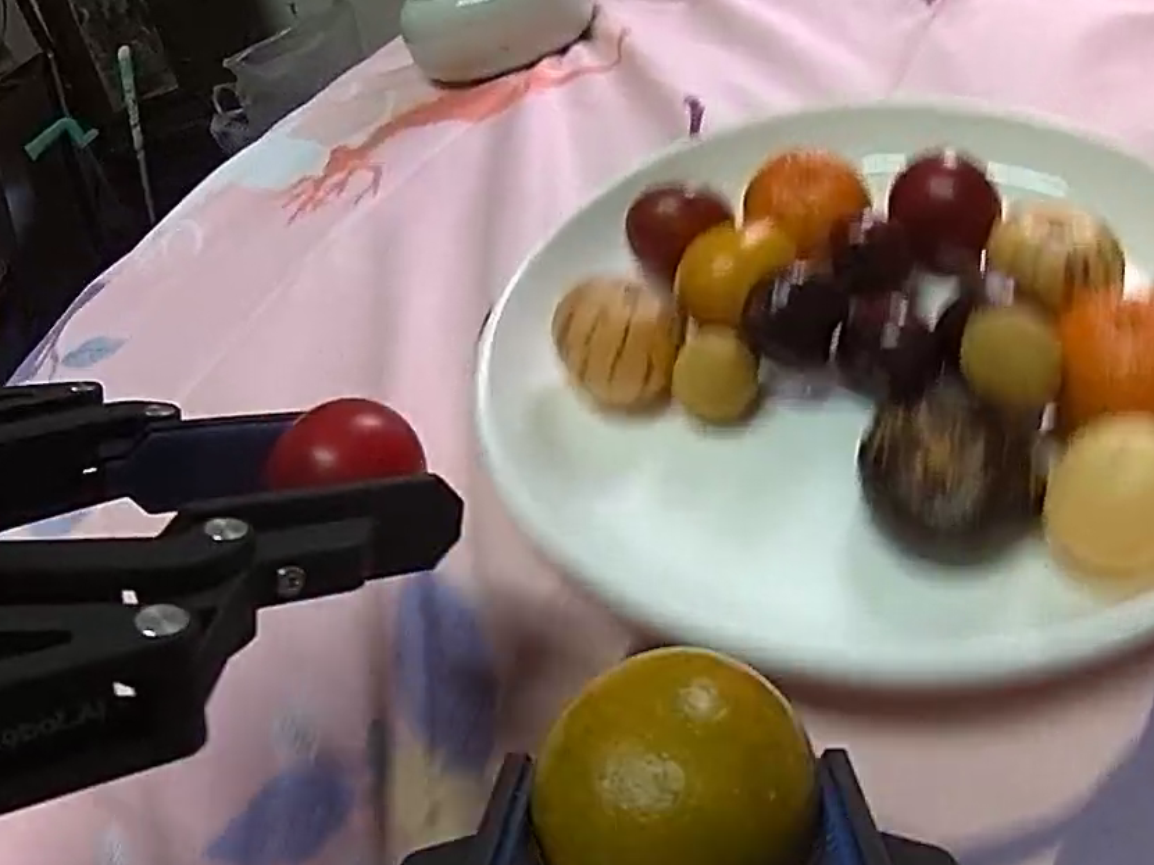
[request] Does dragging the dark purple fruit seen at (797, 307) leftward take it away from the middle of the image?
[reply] No
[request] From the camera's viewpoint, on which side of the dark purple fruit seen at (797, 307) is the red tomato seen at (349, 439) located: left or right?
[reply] Left
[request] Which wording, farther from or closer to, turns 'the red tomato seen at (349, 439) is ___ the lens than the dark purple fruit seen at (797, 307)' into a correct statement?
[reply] Closer to
